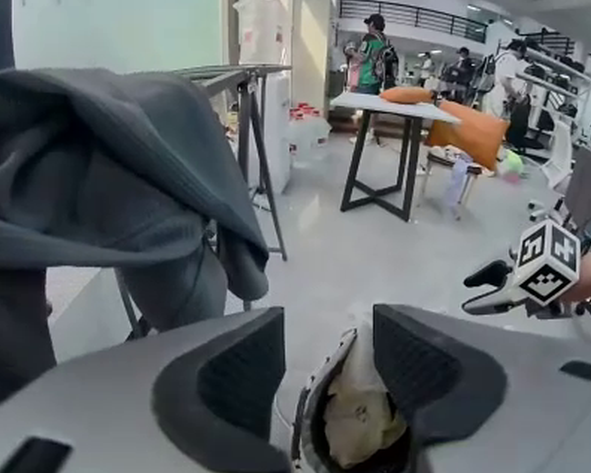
At what distance from the camera does the point at <278, 369> appear (cm)? Roughly is fine. Reply in plain English. -> I'd say 10 centimeters.
At what distance from the camera does the point at <120, 243> appear (cm)? Roughly is fine. Reply in plain English. -> I'd say 13 centimeters.
At what distance from the camera does the point at <169, 155> appear (cm)? Roughly is fine. Reply in plain English. -> I'd say 15 centimeters.
At what distance from the camera does the point at <396, 281> appear (cm)? Roughly is fine. Reply in plain English. -> I'd say 107 centimeters.
At what distance from the camera does the point at <288, 57> appear (cm)? Roughly is fine. Reply in plain English. -> I'd say 214 centimeters.
At what distance from the camera does the point at <258, 27> appear (cm)? Roughly is fine. Reply in plain English. -> I'd say 100 centimeters.
